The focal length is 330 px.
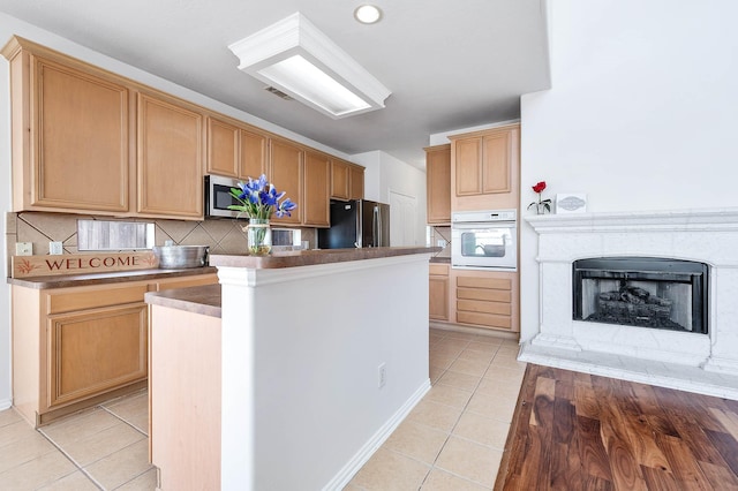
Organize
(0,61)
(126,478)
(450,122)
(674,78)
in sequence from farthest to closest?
(450,122)
(674,78)
(0,61)
(126,478)

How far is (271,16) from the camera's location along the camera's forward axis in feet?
6.88

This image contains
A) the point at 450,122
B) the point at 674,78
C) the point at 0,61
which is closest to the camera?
the point at 0,61

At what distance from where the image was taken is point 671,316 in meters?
2.87

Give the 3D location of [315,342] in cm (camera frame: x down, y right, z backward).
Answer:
(39, -22, -131)

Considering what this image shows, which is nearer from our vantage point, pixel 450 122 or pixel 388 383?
pixel 388 383

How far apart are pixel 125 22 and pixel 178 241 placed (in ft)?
5.71

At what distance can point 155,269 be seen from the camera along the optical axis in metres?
2.82

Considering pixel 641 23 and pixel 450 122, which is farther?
pixel 450 122

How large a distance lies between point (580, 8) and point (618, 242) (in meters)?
2.29

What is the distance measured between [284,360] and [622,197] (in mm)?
3333

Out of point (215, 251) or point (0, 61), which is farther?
point (215, 251)

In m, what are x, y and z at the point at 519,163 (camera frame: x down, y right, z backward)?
(-0.90, 1.64, -3.55)

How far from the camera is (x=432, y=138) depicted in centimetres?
459

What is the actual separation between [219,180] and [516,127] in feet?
10.3

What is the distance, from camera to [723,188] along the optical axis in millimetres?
2697

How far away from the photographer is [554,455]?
1.67 metres

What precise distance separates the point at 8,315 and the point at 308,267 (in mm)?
2369

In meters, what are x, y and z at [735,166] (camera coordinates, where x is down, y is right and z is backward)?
(-0.65, 2.99, -2.66)

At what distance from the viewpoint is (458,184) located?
12.8 ft

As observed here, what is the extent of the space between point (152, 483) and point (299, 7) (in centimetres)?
267

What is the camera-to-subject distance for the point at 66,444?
176cm

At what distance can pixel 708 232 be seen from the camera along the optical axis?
2660mm
